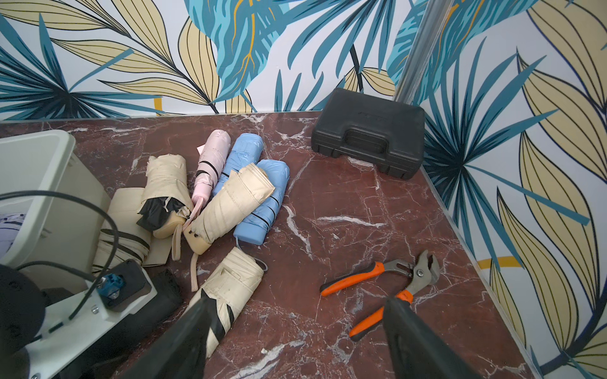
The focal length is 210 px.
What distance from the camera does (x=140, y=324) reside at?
27.3 cm

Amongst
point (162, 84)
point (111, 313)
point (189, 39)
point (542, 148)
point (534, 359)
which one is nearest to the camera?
point (111, 313)

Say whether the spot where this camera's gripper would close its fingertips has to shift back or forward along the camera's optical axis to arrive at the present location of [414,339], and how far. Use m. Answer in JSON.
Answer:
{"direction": "back", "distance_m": 0.022}

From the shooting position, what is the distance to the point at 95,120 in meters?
0.564

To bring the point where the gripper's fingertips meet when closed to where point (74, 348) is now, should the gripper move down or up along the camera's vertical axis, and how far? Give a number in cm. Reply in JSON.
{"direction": "down", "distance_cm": 6.3}

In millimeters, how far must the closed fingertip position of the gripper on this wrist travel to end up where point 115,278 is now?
182

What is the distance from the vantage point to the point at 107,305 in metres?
0.174

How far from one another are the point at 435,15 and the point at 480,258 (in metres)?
0.487

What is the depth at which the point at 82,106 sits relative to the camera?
1.882ft

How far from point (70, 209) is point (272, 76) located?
1.553 feet

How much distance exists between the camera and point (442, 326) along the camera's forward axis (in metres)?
0.311

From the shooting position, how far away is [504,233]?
35.7 cm

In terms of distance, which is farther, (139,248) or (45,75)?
(45,75)

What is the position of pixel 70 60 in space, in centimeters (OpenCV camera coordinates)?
(-53.0, -27.4, 49.3)

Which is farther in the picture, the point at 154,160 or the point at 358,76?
the point at 358,76

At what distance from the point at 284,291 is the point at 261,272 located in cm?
4.9

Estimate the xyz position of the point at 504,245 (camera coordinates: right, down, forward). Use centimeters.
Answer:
(34.8, 9.3, 36.0)

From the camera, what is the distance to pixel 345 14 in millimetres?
478

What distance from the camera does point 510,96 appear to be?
13.32 inches

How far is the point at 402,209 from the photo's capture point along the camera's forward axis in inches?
16.77

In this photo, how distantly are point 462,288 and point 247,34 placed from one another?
2.064 ft

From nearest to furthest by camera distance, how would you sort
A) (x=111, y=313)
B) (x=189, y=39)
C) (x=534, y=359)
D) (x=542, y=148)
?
(x=111, y=313)
(x=542, y=148)
(x=534, y=359)
(x=189, y=39)

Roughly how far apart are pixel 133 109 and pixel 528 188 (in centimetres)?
87.1

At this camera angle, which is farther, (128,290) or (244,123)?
(244,123)

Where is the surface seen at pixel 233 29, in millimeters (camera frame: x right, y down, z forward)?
(-145, -331, 479)

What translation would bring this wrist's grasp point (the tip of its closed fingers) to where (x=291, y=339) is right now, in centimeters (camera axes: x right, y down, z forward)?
(-0.9, 15.0, 20.4)

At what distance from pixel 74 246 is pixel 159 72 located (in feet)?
1.379
